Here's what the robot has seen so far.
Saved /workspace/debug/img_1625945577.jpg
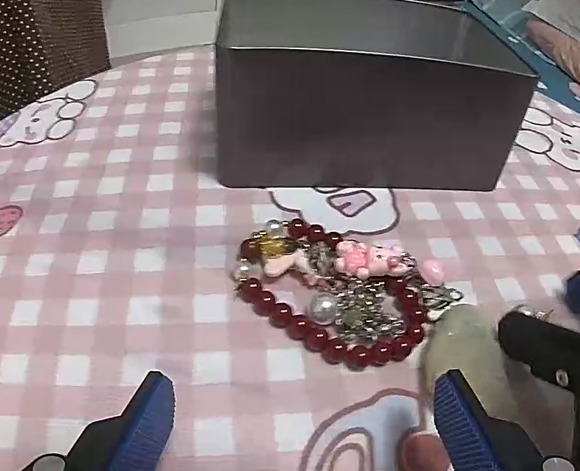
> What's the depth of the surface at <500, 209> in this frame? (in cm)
Approximately 21.3 centimeters.
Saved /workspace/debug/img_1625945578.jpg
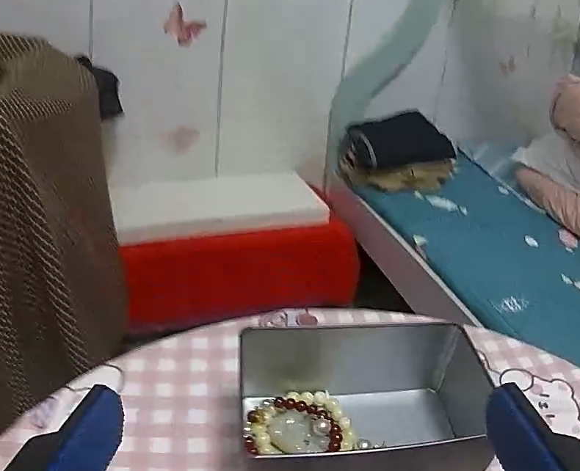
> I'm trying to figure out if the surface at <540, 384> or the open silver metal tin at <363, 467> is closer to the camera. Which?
The open silver metal tin at <363, 467>.
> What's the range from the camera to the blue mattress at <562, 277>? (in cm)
Approximately 100.6 centimeters.
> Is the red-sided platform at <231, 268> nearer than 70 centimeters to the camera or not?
No.
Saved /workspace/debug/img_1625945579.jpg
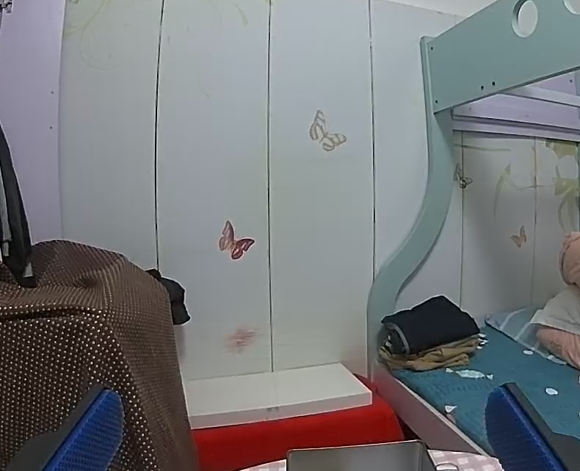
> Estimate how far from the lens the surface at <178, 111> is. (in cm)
Approximately 155.6 centimeters.
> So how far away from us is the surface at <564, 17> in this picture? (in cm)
Approximately 93.2 centimeters.
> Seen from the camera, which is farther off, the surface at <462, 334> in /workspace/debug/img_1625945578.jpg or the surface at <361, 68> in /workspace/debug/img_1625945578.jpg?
The surface at <361, 68> in /workspace/debug/img_1625945578.jpg.
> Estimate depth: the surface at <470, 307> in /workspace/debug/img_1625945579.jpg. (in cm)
Approximately 183.6 centimeters.
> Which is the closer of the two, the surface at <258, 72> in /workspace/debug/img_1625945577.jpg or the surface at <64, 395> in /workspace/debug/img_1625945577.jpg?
The surface at <64, 395> in /workspace/debug/img_1625945577.jpg.
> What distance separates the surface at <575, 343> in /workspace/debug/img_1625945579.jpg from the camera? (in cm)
Approximately 134.9 centimeters.
